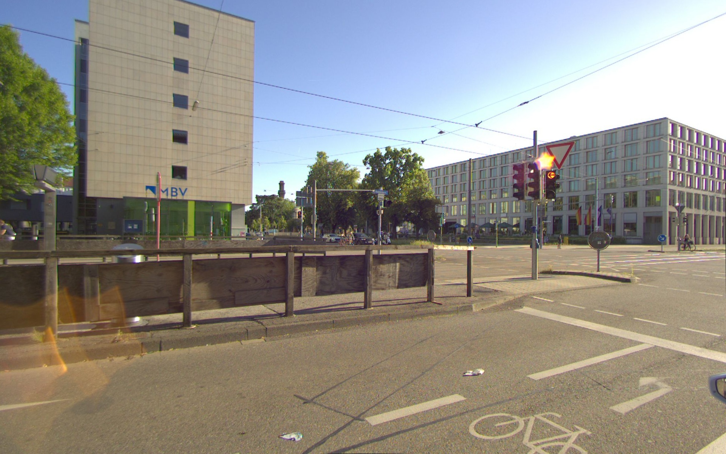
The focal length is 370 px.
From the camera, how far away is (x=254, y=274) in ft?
18.2

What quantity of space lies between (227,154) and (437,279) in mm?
32922

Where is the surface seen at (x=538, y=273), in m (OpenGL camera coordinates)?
(5.67, -1.37, -12.25)

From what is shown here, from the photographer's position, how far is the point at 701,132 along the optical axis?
79.3 meters

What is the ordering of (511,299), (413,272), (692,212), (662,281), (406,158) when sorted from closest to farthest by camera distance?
1. (413,272)
2. (511,299)
3. (662,281)
4. (406,158)
5. (692,212)

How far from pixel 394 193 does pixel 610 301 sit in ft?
182

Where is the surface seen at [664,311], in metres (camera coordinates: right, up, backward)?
(5.75, -1.51, -7.15)

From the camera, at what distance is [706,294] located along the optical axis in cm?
913

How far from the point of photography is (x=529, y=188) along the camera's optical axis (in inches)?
466

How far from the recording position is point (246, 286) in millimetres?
5479

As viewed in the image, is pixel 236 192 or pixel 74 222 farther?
pixel 74 222

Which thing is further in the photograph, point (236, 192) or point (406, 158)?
point (406, 158)

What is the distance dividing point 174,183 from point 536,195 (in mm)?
34031

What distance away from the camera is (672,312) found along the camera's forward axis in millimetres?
7100

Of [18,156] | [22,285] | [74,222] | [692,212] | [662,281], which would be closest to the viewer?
[22,285]

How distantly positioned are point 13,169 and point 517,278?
30679 millimetres

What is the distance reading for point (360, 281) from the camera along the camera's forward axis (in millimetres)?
6442

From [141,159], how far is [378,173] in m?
38.8

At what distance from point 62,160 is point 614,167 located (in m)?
89.5

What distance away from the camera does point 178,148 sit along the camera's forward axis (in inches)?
1405

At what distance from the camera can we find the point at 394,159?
6641cm

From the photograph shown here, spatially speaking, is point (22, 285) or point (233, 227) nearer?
point (22, 285)

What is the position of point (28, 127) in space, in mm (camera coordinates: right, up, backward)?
(-21863, 6376, -24123)
